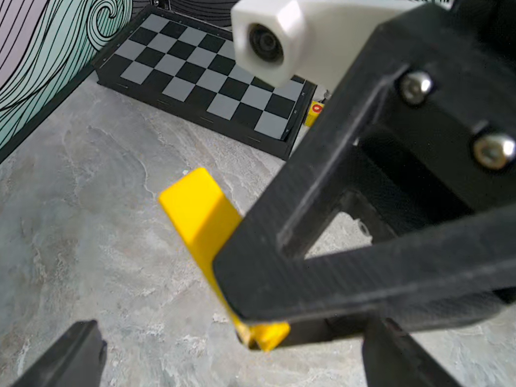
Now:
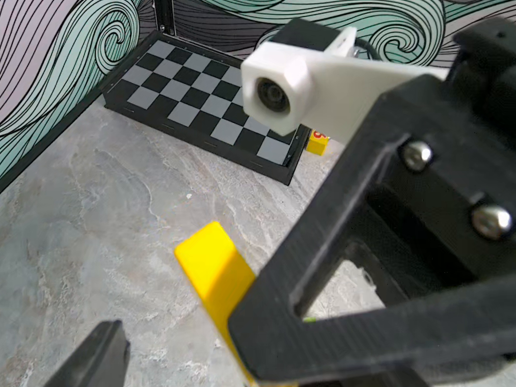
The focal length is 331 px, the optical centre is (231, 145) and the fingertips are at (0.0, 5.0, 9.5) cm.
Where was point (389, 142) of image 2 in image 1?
[386, 74]
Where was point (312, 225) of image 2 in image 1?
[301, 164]
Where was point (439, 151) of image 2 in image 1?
[440, 80]
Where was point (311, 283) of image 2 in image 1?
[301, 226]
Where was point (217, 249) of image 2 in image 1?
[204, 195]
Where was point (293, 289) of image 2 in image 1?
[281, 228]
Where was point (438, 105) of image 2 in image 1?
[440, 33]
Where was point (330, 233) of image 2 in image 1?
[321, 171]
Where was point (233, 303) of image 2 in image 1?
[218, 246]
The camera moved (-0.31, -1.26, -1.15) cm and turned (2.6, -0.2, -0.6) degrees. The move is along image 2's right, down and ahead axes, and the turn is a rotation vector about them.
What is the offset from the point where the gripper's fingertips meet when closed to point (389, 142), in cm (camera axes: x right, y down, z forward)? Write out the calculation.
Match in image 1: (386, 74)
Lens distortion: small
With the camera's turn undone = (386, 74) rotated by (-2.6, 0.2, 0.6) degrees = (387, 91)
Disparity in y = 91 - 142 = -51 px
Pixels from centre = 91 - 145 = -54 px
Depth = (focal length * move down - pixels from centre * move ahead) / disparity = (331 * (-1.26) - (-54) * (-1.15)) / (-51) = (-417.06 - 62.1) / (-51) = -479.16 / (-51) = 9.4 cm
Right of the camera = (x - centre x) * depth / focal length = (389 - 231) * 9.4 / 331 = 4.5 cm
Down from the camera = (y - centre y) * depth / focal length = (142 - 145) * 9.4 / 331 = -0.1 cm
From the fingertips = (right, down, depth) - fingertips = (4.5, -0.1, 9.4) - (0.0, 5.0, 9.5) = (4.5, -5.1, -0.1) cm
Would the fingertips close on that exact spot? no
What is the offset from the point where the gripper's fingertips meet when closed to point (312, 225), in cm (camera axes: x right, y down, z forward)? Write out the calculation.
Match in image 1: (301, 164)
Lens distortion: small, but non-square pixels can throw off triangulation
Depth by eye ~ 8.8 cm
Right of the camera = (x - centre x) * depth / focal length = (312 - 231) * 8.8 / 331 = 2.2 cm
Down from the camera = (y - centre y) * depth / focal length = (225 - 145) * 8.8 / 331 = 2.1 cm
From the fingertips = (right, down, depth) - fingertips = (2.2, 2.1, 8.8) - (0.0, 5.0, 9.5) = (2.2, -2.9, -0.7) cm
Would the fingertips close on that exact spot? no
